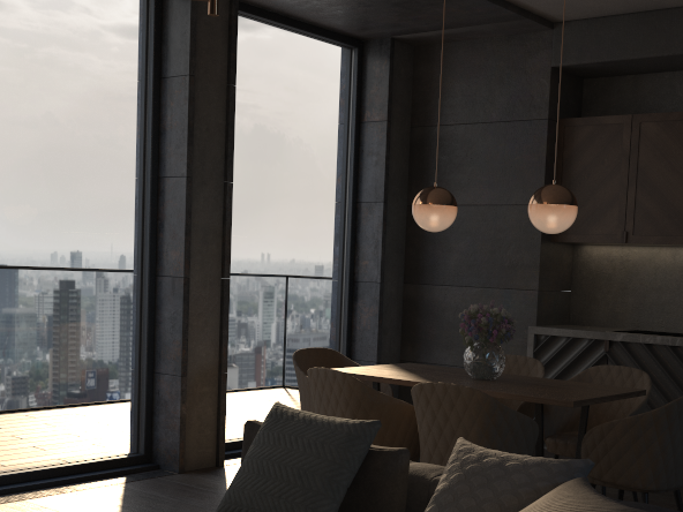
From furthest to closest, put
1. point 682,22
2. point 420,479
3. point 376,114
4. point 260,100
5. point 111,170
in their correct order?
point 376,114 > point 260,100 > point 682,22 > point 111,170 > point 420,479

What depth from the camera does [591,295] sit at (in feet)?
24.3

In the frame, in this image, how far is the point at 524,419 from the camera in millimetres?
4311

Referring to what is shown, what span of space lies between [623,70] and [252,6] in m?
2.59

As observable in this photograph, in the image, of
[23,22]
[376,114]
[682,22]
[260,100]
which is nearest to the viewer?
[23,22]

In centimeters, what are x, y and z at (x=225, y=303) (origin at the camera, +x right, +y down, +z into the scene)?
(-73, 31, 647)

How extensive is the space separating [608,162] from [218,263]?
2748mm

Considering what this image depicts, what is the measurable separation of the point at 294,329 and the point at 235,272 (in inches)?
28.3

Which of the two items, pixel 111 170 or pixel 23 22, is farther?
pixel 111 170

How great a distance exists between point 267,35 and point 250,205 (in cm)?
116

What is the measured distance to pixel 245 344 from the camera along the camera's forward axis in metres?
7.02

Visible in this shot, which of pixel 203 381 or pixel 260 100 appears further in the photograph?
pixel 260 100

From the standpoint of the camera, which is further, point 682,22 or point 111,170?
point 682,22

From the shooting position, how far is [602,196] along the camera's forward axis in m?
7.03

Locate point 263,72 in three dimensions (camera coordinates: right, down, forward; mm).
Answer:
(-523, -1237, 7112)

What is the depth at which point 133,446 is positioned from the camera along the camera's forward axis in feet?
20.7

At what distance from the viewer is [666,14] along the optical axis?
665cm

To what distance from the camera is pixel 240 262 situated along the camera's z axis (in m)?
6.98

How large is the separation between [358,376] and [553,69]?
312 centimetres

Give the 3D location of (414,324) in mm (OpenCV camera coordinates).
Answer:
(567, 531, 7853)

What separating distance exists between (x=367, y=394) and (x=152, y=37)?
289 cm

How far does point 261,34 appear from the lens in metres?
7.09

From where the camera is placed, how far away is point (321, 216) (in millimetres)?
7591
